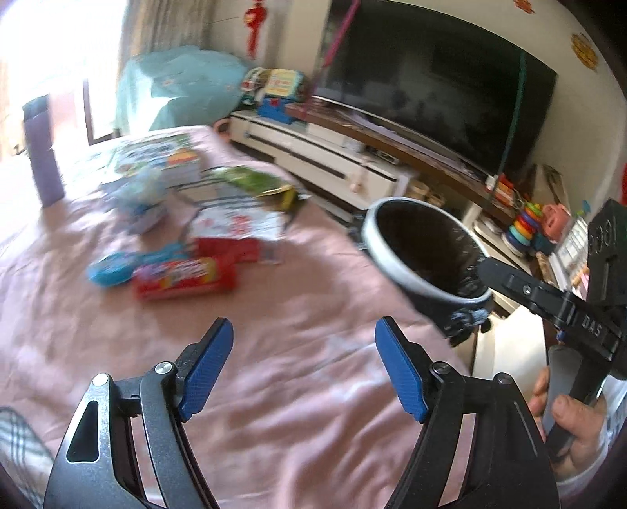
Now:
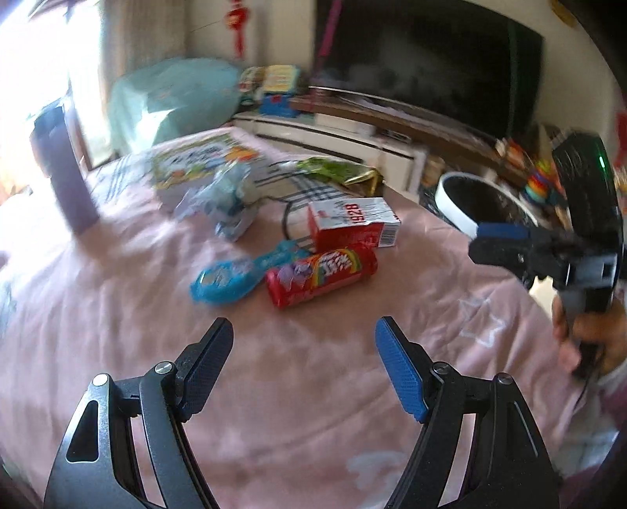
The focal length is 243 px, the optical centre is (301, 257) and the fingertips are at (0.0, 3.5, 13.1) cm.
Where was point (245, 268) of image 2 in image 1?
[130, 260]
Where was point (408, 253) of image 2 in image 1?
[290, 274]
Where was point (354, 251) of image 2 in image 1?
[217, 262]
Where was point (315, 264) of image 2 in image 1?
[171, 268]
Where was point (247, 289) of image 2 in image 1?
[125, 278]
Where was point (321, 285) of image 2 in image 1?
[172, 287]
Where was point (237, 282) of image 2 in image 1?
[117, 271]
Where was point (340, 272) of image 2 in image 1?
[192, 279]
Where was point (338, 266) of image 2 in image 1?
[190, 274]
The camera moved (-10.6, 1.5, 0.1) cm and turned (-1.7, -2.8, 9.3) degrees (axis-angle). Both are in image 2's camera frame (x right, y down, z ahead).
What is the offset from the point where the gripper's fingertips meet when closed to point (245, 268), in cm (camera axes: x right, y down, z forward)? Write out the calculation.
Match in image 1: (130, 260)
Lens distortion: too large to triangulate
Depth by eye ≈ 19.3 cm
Right of the camera = (x − centre x) × depth / focal length = (245 − 301) × 19.3 / 243 = -4.4 cm
Down from the camera = (y − centre y) × depth / focal length = (268 − 257) × 19.3 / 243 = 0.9 cm
From the fingertips = (right, down, depth) − fingertips = (-4.4, 0.9, 19.3) − (0.0, 3.5, 13.1) = (-4.4, -2.6, 6.2) cm
Between the fingers? no
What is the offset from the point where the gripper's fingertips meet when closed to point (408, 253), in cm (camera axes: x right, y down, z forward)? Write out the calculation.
Match in image 1: (290, 274)
Lens distortion: too large to triangulate
Depth by eye ≈ 23.1 cm
Right of the camera ≈ 10.9 cm
Down from the camera ≈ -0.4 cm
From the fingertips = (right, down, depth) − fingertips = (10.9, -0.4, 23.1) − (0.0, 3.5, 13.1) = (10.9, -3.9, 10.0) cm
Between the fingers? no
